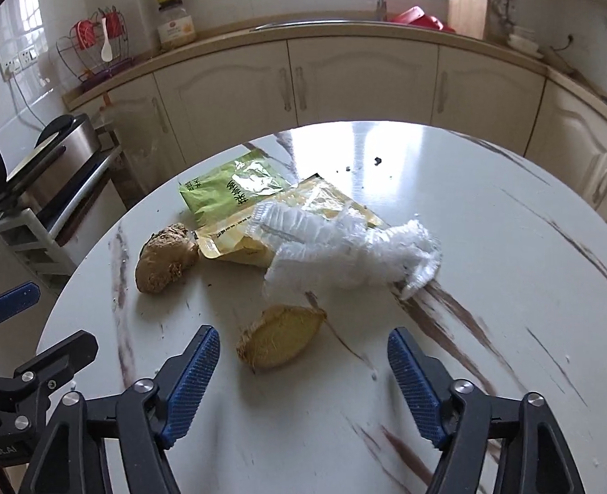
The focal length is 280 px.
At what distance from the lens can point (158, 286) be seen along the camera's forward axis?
148mm

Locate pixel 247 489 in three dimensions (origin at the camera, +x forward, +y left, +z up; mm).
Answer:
(82, 24, -103)

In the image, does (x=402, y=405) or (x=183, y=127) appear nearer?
(x=402, y=405)

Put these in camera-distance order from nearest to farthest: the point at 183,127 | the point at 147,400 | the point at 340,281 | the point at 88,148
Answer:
the point at 147,400 < the point at 340,281 < the point at 88,148 < the point at 183,127

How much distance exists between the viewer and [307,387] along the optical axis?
0.112 m

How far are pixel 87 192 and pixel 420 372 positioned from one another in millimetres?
830

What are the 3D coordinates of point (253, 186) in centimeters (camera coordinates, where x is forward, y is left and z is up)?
(19.6, 3.7, 4.4)

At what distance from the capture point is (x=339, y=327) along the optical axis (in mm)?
131

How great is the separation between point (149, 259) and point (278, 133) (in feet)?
0.618

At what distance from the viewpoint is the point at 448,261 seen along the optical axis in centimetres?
14.9

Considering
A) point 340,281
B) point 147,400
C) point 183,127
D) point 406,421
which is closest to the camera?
point 147,400

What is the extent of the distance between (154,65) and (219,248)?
0.815 m

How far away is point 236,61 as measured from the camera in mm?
623

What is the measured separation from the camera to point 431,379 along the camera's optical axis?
7.3cm

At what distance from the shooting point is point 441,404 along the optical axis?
6.3 centimetres

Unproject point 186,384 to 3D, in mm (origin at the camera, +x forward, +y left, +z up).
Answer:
(75, 38, -44)

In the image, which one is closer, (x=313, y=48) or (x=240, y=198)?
(x=240, y=198)

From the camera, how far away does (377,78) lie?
64.6 centimetres

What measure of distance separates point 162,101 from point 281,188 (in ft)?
2.568

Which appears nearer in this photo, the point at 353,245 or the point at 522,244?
the point at 353,245

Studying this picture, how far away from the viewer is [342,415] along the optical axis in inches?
4.03

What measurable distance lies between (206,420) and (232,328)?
0.165ft

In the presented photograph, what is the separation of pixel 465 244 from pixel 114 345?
0.229 metres
